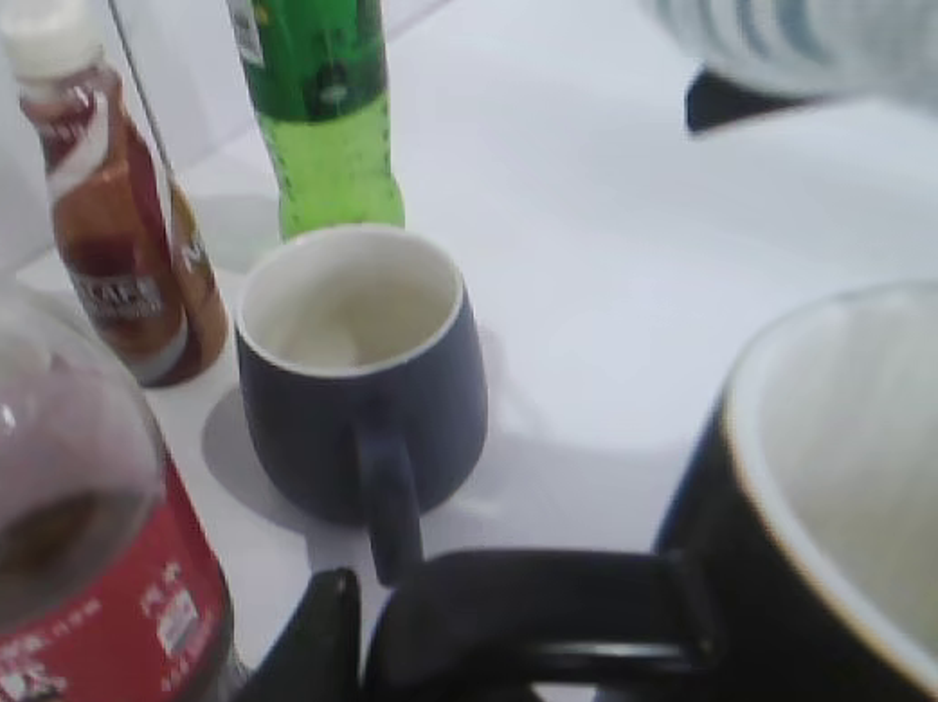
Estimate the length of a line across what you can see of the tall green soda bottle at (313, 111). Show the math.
Real size ≈ 5.9 cm
Edges: (257, 118), (388, 103)
Apparent size = √((388 − 257)² + (118 − 103)²) = 132 px
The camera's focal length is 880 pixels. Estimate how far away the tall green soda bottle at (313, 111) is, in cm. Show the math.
Depth = focal length × real size ÷ apparent size = 880 × 5.9 ÷ 132 = 39.3 cm
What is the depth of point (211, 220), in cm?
49.8
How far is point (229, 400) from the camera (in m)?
0.396
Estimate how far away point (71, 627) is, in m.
0.147
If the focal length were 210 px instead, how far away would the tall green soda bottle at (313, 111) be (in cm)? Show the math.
Depth = focal length × real size ÷ apparent size = 210 × 5.9 ÷ 132 = 9.4 cm
